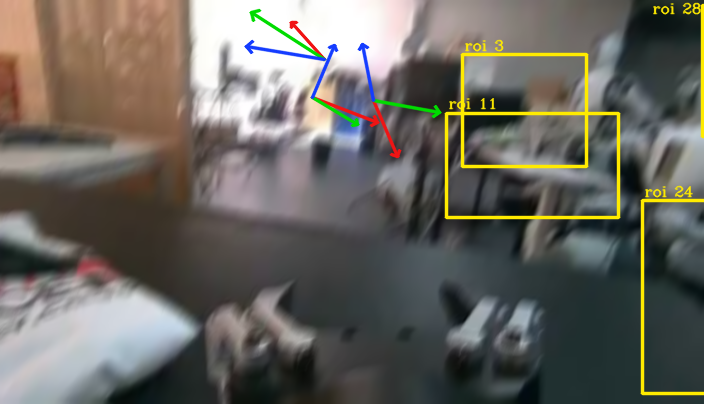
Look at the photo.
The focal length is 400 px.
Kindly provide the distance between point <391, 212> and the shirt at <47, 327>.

3.35 m

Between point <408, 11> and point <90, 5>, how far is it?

5.98 m

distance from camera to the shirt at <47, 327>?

0.27 m

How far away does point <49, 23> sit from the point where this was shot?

1.38 m

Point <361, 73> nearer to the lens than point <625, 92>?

No

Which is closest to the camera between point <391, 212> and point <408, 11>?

Point <391, 212>

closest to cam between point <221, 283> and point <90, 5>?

Point <221, 283>

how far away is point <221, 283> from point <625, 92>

2.65 m

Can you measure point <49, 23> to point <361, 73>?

5.79 m

